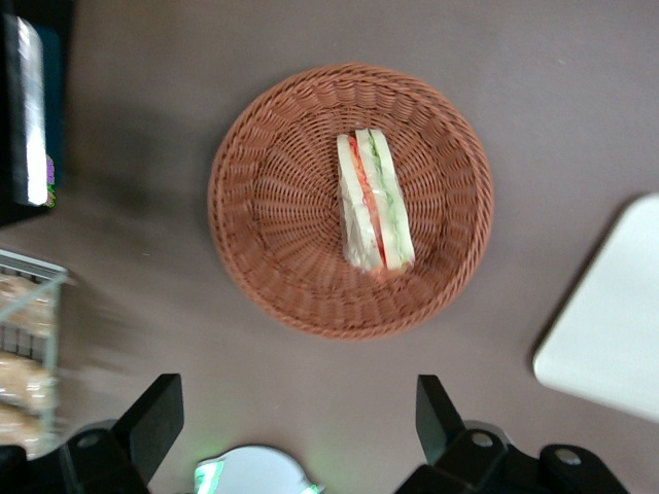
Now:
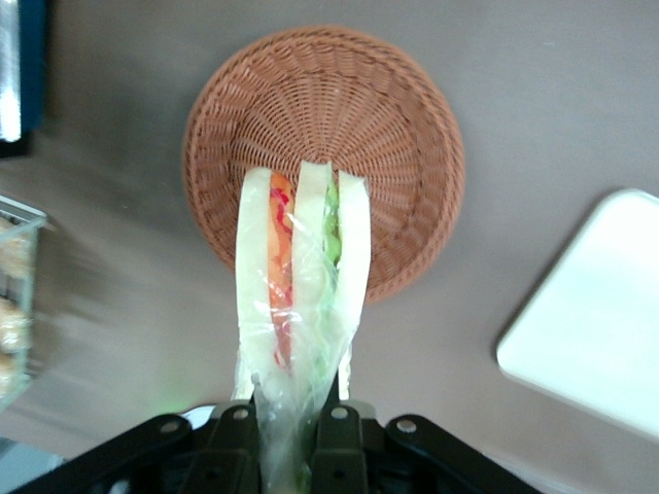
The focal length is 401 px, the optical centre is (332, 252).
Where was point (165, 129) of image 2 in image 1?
[184, 174]
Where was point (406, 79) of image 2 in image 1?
[430, 108]
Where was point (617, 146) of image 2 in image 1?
[636, 153]
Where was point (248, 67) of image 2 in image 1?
[271, 109]
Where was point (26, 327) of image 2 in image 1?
[52, 386]
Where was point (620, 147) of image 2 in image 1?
[639, 153]
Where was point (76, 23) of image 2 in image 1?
[90, 79]
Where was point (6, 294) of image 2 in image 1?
[30, 354]
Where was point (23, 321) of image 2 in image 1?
[48, 380]
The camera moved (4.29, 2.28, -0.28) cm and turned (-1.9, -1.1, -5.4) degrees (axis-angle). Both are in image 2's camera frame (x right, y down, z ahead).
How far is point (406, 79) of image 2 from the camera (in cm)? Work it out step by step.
In image 1: (430, 108)
Lens distortion: small
With the camera's turn undone = (430, 108) rotated by (1.9, 1.1, 5.4) degrees = (453, 102)
Shift in x = 453 - 406 = 47 px
Pixels from centre = 453 - 332 = 121 px
Depth = (focal length * move right - pixels from centre * move ahead) / shift = (401 * 4.29 - 121 * (-0.28)) / 47 = (1720.29 - (-33.88)) / 47 = 1754.17 / 47 = 37.3 cm
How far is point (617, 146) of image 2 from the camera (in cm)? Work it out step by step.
In image 1: (636, 153)
Lens distortion: small
With the camera's turn undone = (636, 153) rotated by (1.9, 1.1, 5.4) degrees = (660, 167)
Shift in x = 660 - 617 = 43 px
Pixels from centre = 660 - 332 = 328 px
Depth = (focal length * move right - pixels from centre * move ahead) / shift = (401 * 4.29 - 328 * (-0.28)) / 43 = (1720.29 - (-91.84)) / 43 = 1812.13 / 43 = 42.1 cm
